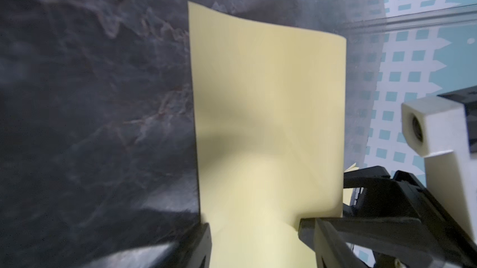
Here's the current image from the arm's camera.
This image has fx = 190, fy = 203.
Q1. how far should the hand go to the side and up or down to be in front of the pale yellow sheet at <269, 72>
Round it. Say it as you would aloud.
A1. right by one centimetre, then up by seven centimetres

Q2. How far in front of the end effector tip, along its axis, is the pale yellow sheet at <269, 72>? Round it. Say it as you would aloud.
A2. five centimetres

